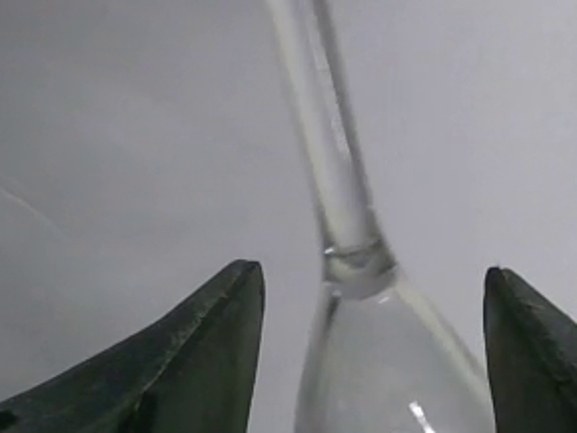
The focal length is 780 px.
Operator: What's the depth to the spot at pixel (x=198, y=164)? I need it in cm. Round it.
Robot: About 67 centimetres from the camera.
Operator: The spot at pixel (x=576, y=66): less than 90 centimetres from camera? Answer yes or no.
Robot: Yes.
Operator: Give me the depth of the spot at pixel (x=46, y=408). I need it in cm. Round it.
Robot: 9 centimetres from the camera.
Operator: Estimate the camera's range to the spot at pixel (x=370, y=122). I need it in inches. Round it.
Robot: It's roughly 27 inches from the lens.
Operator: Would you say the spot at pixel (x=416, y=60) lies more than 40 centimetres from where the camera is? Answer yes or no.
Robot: Yes.
